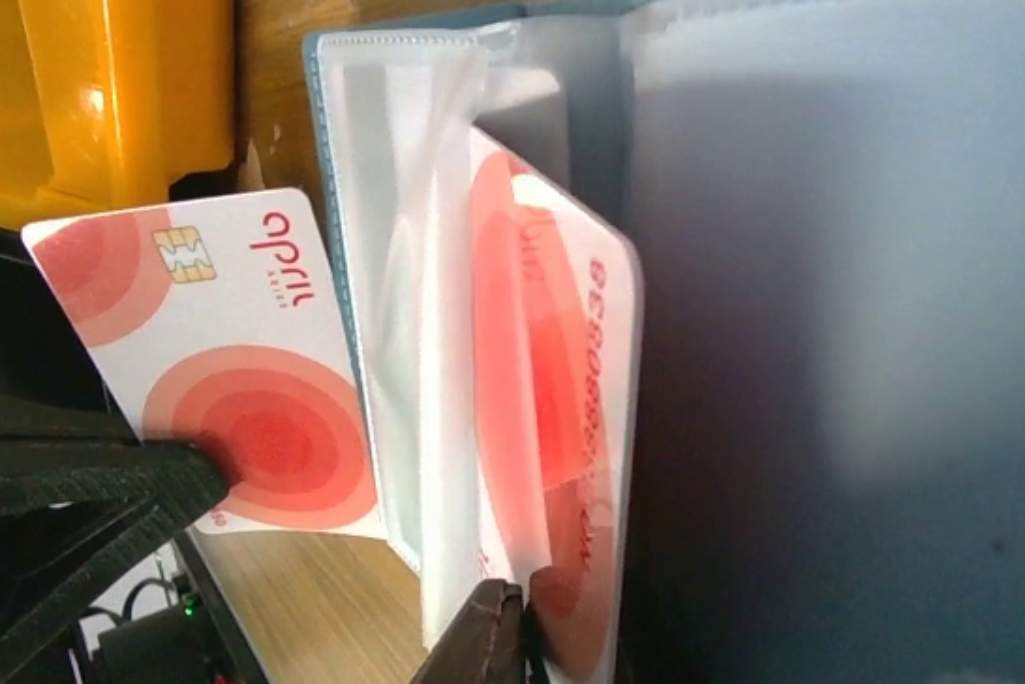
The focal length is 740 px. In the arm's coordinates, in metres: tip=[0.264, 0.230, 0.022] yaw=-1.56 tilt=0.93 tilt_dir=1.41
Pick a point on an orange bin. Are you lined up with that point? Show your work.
Orange bin: pixel (91, 14)
Spot straight below the gripper: (635, 578)
Error right in the picture ≈ -0.118 m
Error up in the picture ≈ 0.082 m
Picture right, in the arm's axes = (cos(yaw), sin(yaw)) = (cos(-1.56), sin(-1.56)) = (0.011, -1.000)
Picture up, in the arm's axes = (-sin(yaw), cos(yaw)) = (1.000, 0.011)
Move = error right × picture right + error up × picture up = -0.118 × (0.011, -1.000) + 0.082 × (1.000, 0.011) = (0.081, 0.119) m
New position = tip + move = (0.264, 0.230) + (0.081, 0.119) = (0.345, 0.349) m
Length of the move = √(0.081² + 0.119²) = 0.144 m
Lined up (within 0.02 m)? 0.144 ≥ 0.02, so no
